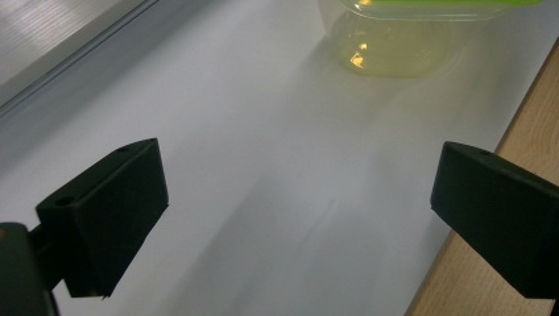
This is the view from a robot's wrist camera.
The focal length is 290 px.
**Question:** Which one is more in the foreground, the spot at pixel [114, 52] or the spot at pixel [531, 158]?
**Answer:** The spot at pixel [531, 158] is nearer the lens.

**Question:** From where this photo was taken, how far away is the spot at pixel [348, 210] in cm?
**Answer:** The depth is 12.5 cm.

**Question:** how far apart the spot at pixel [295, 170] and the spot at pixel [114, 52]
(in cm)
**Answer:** About 15.4 cm, straight-line.

